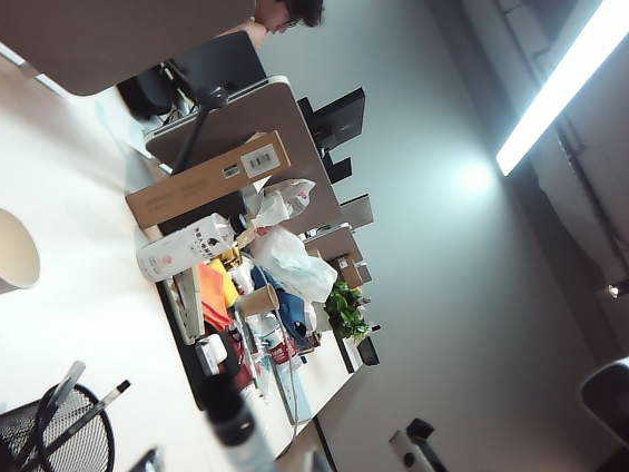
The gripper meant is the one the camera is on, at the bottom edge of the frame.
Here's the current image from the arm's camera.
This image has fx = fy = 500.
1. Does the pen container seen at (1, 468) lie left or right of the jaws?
left
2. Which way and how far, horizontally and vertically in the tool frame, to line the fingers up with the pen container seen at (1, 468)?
left by 0.194 m and down by 0.223 m
